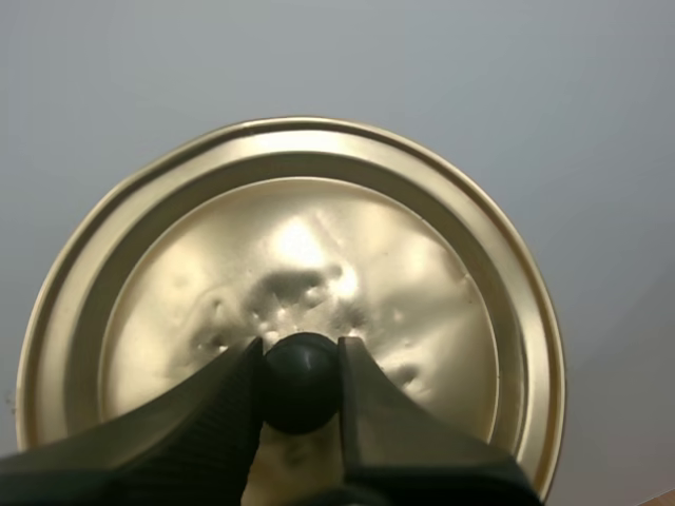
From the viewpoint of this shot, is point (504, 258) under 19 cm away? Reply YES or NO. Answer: YES
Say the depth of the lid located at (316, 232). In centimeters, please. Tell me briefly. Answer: The z-distance from the camera to the lid located at (316, 232) is 14 cm.
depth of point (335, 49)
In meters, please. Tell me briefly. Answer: Measured from the camera, point (335, 49) is 0.26 m away.
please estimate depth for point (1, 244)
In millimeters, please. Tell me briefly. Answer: Point (1, 244) has a depth from the camera of 254 mm.
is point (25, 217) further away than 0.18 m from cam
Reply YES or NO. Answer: YES
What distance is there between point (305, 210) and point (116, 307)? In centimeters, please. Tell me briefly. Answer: The real-world distance between point (305, 210) and point (116, 307) is approximately 7 cm.
